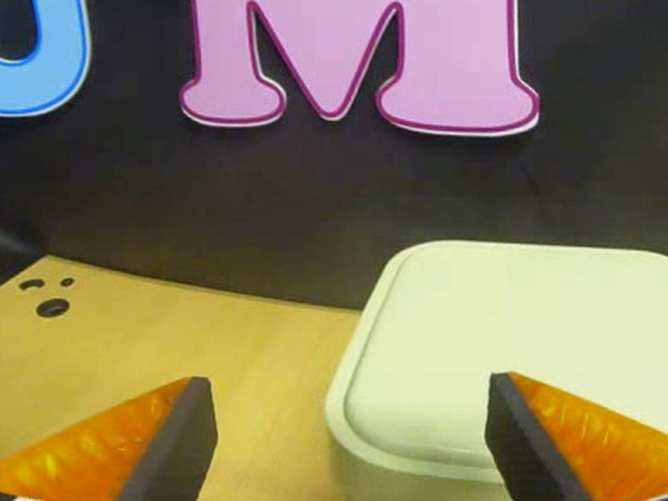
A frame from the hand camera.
Measured from the camera, the lid at pixel x=556, y=353 is 9.6 inches away.
The camera's distance to the spot at pixel x=329, y=266 comes out to 26.1 inches.
Of the spot at pixel x=600, y=484 and the spot at pixel x=428, y=65, the camera is farther from the spot at pixel x=428, y=65.
The additional distance from the camera to the spot at pixel x=600, y=382, beyond the spot at pixel x=604, y=438, is 4.5 inches.
